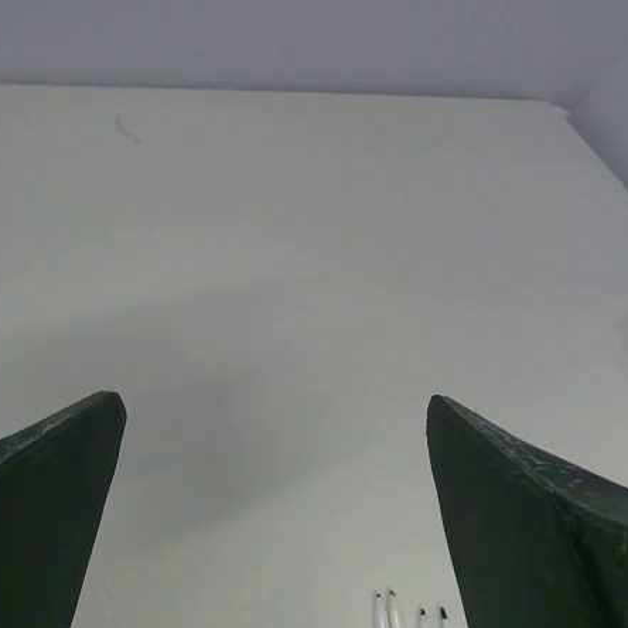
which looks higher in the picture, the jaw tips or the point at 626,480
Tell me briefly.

In the picture, the jaw tips appear higher than the point at 626,480.

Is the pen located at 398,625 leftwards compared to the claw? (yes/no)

no

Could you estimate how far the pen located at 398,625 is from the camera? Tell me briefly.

It's 318 mm away.

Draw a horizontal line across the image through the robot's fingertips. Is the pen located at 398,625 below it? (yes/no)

Yes.

